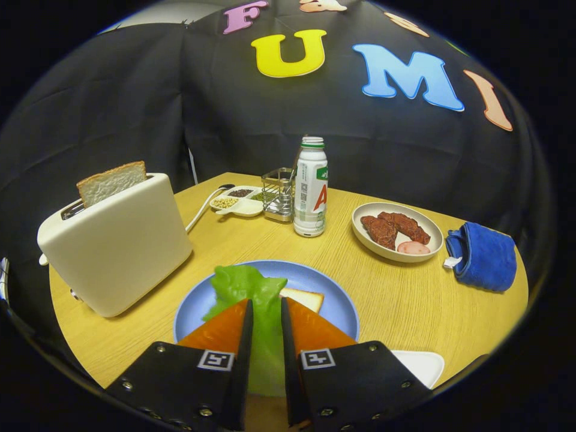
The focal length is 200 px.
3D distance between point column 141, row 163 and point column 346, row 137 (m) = 0.59
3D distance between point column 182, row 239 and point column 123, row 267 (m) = 0.12
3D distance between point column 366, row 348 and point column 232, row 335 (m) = 0.07
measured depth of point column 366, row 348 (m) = 0.06
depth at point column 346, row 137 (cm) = 59
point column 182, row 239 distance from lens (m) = 0.29
